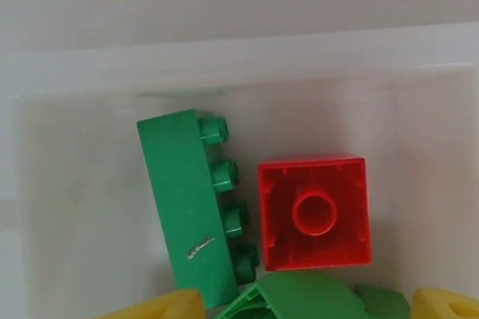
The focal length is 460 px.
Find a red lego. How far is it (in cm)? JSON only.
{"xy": [313, 196], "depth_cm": 13.9}
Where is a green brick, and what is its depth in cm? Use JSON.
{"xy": [191, 181], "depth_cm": 14.4}
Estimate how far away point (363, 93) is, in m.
0.174
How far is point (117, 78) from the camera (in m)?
0.101
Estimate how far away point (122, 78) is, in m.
0.101
